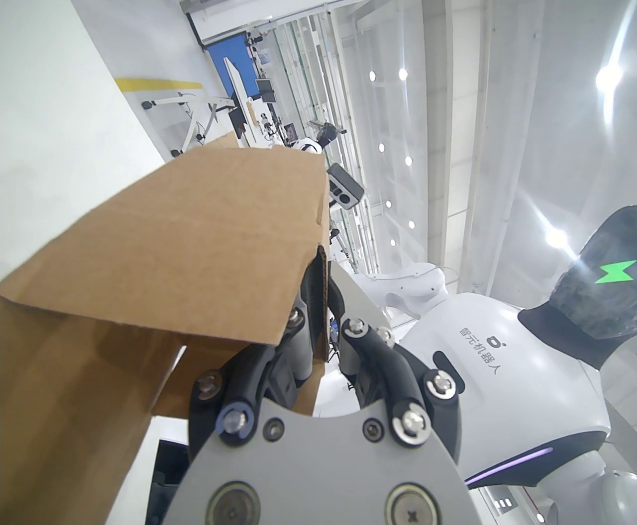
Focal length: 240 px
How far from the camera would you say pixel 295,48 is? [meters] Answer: 5.053 meters.
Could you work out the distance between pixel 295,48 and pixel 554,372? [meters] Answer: 6.894 meters.
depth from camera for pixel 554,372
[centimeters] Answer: 30.2 centimeters.
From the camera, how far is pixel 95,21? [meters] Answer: 1.471 meters.
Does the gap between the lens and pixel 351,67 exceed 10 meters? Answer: No.
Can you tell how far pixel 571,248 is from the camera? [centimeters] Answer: 355.6 centimeters.
